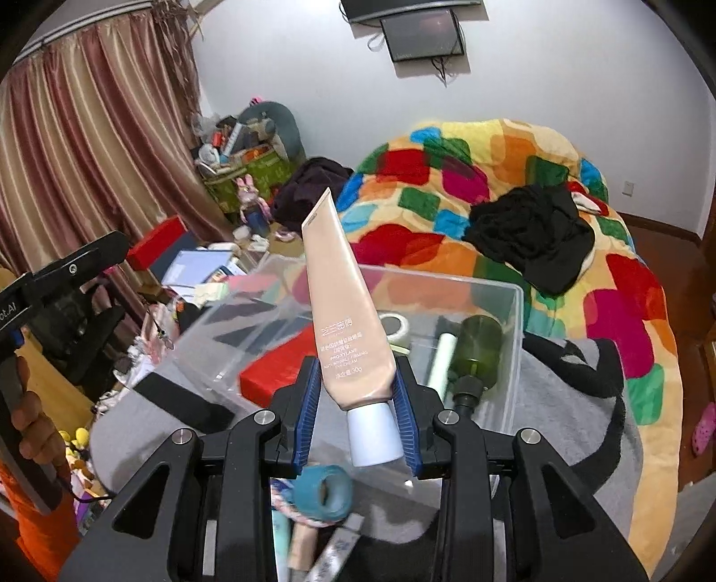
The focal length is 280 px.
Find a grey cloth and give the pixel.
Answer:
(560, 403)

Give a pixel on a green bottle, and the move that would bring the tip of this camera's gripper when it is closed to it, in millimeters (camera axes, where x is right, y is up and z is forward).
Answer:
(477, 345), offset (93, 0, 63)

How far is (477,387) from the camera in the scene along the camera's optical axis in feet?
0.569

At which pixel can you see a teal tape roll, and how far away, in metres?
(325, 493), 0.139 metres

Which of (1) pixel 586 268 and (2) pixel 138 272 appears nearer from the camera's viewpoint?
(1) pixel 586 268

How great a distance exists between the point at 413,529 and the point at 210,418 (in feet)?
0.677

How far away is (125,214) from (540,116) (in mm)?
2483

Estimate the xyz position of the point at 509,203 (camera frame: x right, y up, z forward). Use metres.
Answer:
(0.375, 0.224, 0.554)

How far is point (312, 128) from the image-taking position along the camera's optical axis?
1577 millimetres

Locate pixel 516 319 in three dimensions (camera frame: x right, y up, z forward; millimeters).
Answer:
(110, -15, 162)

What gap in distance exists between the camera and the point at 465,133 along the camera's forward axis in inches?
25.60

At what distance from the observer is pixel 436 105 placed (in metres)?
1.226

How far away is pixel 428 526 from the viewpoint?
128 mm

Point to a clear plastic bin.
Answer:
(515, 305)

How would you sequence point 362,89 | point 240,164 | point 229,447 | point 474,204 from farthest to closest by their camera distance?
point 240,164
point 362,89
point 474,204
point 229,447

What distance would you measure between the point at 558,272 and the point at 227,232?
1.963m

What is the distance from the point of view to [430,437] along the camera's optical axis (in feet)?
0.238

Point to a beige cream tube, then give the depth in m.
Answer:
(347, 314), 0.122 m

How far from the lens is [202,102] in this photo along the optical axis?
1.555m

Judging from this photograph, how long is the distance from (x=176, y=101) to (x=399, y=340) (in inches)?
90.27

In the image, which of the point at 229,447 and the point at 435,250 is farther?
the point at 435,250

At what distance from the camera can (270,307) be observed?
30.4 centimetres

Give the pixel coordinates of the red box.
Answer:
(278, 367)
